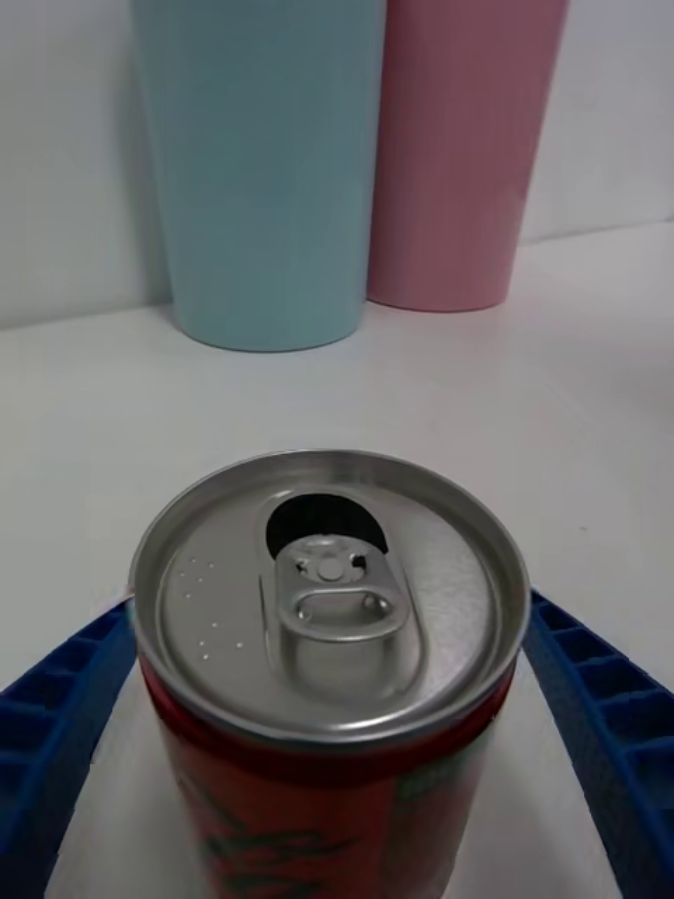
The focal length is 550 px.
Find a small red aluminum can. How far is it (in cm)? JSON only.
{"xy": [329, 632], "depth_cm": 6.8}
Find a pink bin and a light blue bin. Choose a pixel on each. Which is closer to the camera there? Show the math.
Pink bin: pixel (458, 155), depth ≈ 40.3 cm
Light blue bin: pixel (261, 169), depth ≈ 32.8 cm
Depths: 32.8 < 40.3
Closer: light blue bin
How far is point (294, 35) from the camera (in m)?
0.292
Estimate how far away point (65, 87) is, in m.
0.375
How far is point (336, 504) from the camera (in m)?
0.092
